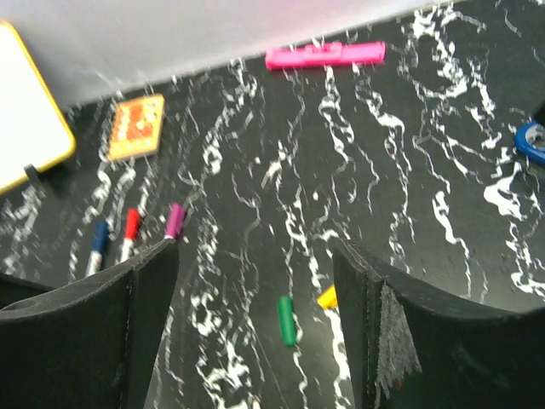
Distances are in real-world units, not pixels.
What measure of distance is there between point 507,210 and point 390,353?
0.28m

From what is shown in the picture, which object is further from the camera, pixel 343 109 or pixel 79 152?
pixel 79 152

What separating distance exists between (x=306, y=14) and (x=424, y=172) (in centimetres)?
29.0

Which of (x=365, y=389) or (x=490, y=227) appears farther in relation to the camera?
(x=490, y=227)

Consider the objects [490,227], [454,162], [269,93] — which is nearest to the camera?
[490,227]

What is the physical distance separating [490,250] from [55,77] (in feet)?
2.19

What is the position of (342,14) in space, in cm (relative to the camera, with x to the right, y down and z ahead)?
(9.7, -27.0, 46.4)

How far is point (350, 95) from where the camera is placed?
0.41 metres

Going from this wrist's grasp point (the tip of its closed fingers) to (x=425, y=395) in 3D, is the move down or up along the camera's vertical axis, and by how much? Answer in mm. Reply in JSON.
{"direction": "down", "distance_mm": 23}

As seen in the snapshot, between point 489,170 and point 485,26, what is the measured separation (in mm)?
204

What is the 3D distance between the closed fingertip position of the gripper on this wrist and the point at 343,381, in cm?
18.8

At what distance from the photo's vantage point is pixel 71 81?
0.56 metres

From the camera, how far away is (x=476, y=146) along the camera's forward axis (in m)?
0.33

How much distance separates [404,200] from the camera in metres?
0.33

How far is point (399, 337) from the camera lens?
76 mm

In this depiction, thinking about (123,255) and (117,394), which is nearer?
(117,394)

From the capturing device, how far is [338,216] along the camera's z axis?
1.120 ft

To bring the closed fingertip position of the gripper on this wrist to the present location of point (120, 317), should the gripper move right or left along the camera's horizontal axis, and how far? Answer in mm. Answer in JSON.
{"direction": "left", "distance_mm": 32}

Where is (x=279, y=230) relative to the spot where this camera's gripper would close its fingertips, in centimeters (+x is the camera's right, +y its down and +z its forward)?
(1.5, 0.7, 20.5)

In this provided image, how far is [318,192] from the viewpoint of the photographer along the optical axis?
14.23 inches

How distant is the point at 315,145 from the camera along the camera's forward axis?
15.41 inches

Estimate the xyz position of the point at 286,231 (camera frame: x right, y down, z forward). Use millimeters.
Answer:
(14, 25, 352)

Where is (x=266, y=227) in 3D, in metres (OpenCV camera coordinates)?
(-0.008, 0.021, 0.361)

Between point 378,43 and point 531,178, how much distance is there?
252 millimetres

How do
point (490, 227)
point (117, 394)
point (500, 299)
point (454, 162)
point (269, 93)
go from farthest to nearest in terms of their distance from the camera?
point (269, 93) > point (454, 162) > point (490, 227) > point (500, 299) > point (117, 394)

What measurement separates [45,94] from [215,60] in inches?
9.97

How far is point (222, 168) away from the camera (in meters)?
0.42
